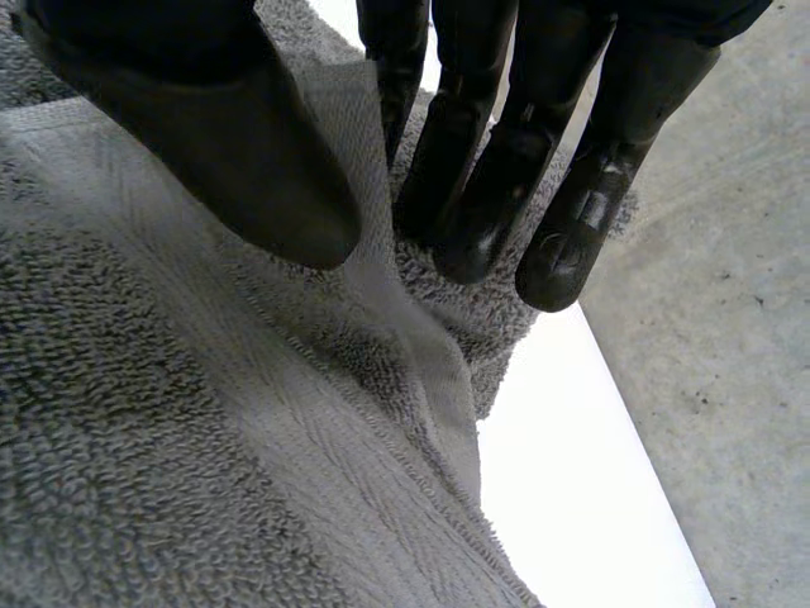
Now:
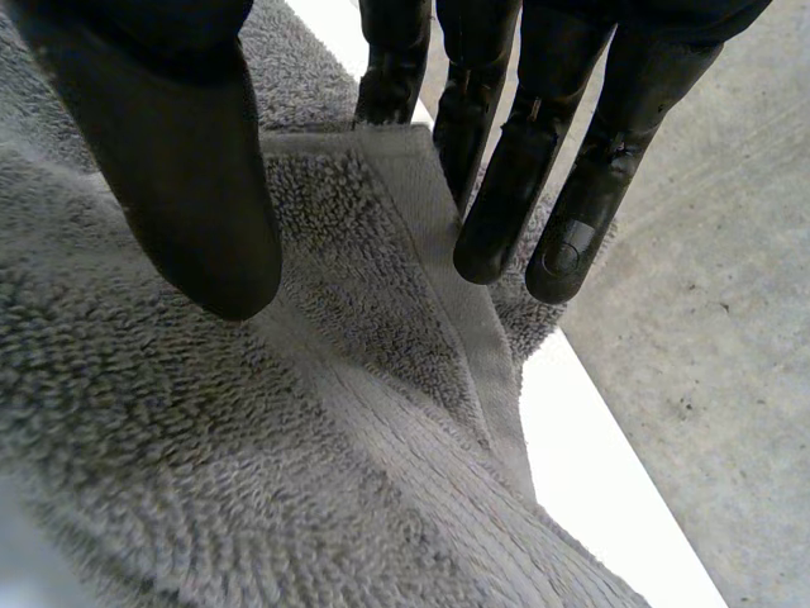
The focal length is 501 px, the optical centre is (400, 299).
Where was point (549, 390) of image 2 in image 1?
[556, 369]
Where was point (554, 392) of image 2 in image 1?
[561, 371]
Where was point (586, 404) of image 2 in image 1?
[595, 387]
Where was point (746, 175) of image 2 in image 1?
[806, 159]
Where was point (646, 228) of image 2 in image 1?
[685, 209]
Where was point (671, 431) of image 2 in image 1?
[682, 423]
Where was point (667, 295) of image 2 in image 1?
[698, 283]
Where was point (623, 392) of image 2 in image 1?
[637, 378]
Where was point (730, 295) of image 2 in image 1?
[767, 289]
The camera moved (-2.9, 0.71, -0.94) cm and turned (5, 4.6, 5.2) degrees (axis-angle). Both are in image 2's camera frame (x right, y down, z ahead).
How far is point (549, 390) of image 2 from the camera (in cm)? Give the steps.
Same point in image 1: (556, 369)
Lens distortion: small
Corrected for the turn = (556, 369) rotated by (-5, -4.6, -5.2) degrees = (522, 400)
Disparity in x = 522 - 549 = -27 px
Pixels from centre = 522 - 400 = 122 px
Depth = (focal length * move right - pixels from centre * move ahead) / disparity = (501 * (-2.9) - 122 * (-0.94)) / (-27) = (-1452.9 - (-114.68)) / (-27) = -1338.22 / (-27) = 49.6 cm
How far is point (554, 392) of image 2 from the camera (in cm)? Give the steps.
Same point in image 1: (561, 371)
Lens distortion: small
Corrected for the turn = (561, 371) rotated by (-5, -4.6, -5.2) degrees = (527, 401)
Disparity in x = 527 - 554 = -27 px
Pixels from centre = 527 - 400 = 127 px
Depth = (focal length * move right - pixels from centre * move ahead) / disparity = (501 * (-2.9) - 127 * (-0.94)) / (-27) = (-1452.9 - (-119.38)) / (-27) = -1333.52 / (-27) = 49.4 cm
